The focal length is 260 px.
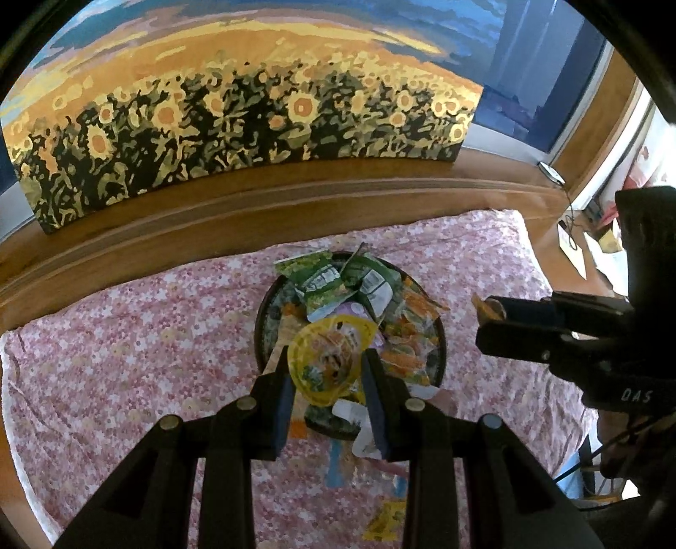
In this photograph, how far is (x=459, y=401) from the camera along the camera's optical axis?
0.21 m

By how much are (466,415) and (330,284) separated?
0.19 meters

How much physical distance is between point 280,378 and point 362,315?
0.461ft

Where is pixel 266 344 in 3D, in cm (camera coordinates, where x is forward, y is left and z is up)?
(20.3, 4.9, -4.7)

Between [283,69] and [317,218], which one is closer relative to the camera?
[283,69]

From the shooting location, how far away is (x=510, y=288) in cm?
29.9

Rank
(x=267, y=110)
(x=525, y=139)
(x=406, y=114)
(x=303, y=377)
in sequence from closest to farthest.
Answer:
(x=303, y=377) → (x=267, y=110) → (x=406, y=114) → (x=525, y=139)

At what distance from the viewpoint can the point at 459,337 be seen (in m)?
0.25

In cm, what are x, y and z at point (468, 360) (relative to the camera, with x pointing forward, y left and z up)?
(23.5, -15.0, -7.7)

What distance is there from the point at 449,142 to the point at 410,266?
16.9 cm

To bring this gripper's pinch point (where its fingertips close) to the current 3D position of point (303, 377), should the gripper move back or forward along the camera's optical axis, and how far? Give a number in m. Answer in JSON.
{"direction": "back", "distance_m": 0.032}

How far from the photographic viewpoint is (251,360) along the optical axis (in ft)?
0.67

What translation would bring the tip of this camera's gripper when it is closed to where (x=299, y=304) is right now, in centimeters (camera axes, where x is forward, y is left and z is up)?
(9.7, 2.4, 2.0)

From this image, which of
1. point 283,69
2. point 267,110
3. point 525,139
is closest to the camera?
point 283,69

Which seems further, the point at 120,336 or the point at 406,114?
the point at 406,114

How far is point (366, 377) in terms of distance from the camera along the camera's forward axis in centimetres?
10.4

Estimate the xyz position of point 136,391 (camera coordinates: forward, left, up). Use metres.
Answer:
(0.167, 0.166, -0.091)

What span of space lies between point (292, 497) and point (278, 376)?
0.463 feet

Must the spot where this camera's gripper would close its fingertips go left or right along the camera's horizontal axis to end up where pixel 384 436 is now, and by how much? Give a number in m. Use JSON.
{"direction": "right", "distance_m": 0.018}

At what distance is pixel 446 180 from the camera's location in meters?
0.27

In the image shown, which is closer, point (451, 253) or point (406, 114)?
point (406, 114)

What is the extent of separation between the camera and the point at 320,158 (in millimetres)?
227

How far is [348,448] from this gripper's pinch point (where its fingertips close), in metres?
0.10

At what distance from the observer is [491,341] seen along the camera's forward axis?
109 millimetres

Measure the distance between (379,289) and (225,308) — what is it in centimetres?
13.8

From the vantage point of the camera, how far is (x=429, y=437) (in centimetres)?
6.1

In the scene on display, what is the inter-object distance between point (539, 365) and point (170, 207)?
0.45 meters
